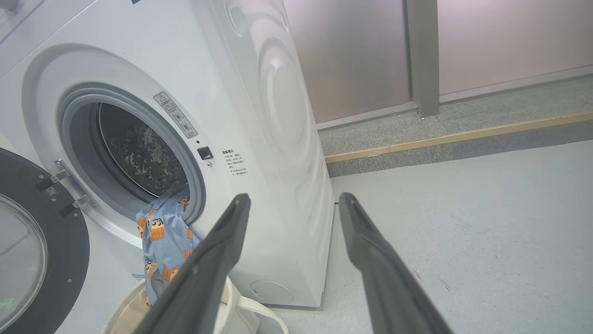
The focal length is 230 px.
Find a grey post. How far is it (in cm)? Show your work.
Position in the image: (421, 55)
Opposite edges: (407, 59), (438, 58)
Size in pixels = √((438 - 407)² + (59 - 58)²) = 31 px
Real size ≈ 13.3 cm
Depth = focal length · real size / size in pixels = 230 · 13.3 / 31 = 98.7 cm
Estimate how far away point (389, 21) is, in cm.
100.4
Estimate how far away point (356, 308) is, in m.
0.551
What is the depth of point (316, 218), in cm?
62.0
